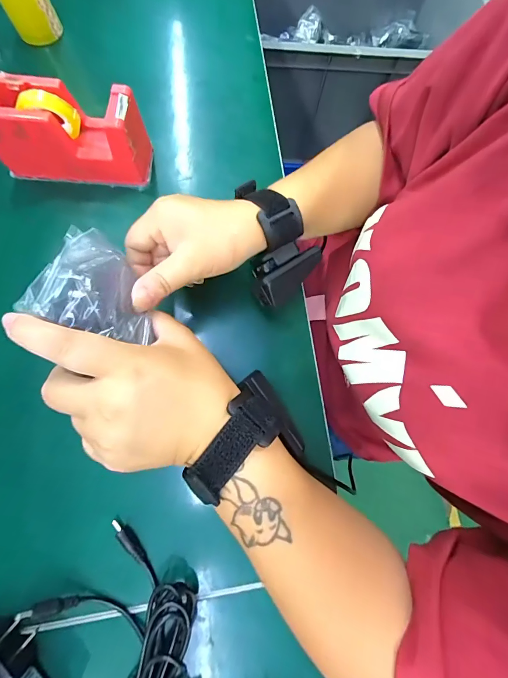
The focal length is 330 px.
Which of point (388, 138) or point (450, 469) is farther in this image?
point (388, 138)

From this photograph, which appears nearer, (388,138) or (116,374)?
(116,374)

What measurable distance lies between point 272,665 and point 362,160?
401mm

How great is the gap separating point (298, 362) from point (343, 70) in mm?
562

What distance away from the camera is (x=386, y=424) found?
236mm

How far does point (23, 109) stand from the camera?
249mm

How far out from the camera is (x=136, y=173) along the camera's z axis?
307mm

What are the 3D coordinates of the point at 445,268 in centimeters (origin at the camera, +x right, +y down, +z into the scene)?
(11.1, -4.2, 18.3)

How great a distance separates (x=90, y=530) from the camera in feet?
1.013

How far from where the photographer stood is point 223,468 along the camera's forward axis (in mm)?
203

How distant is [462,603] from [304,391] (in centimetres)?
17.2

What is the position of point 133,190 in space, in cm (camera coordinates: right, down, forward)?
(-12.2, -15.3, 32.2)

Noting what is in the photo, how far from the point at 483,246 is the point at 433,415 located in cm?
10.1

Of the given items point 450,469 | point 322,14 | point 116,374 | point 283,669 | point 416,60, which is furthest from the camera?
point 322,14

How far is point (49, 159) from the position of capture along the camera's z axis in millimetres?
291

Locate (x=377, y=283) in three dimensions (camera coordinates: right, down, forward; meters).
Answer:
(0.087, -0.041, 0.225)

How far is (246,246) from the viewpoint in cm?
23.5

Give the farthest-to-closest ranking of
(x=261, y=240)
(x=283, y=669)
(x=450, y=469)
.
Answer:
(x=283, y=669)
(x=261, y=240)
(x=450, y=469)

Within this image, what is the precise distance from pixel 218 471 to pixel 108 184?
0.942 ft

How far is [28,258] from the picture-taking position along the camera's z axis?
34.5 centimetres

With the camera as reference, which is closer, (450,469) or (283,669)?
(450,469)

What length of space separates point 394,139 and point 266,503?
0.884 ft

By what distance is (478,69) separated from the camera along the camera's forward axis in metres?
0.153
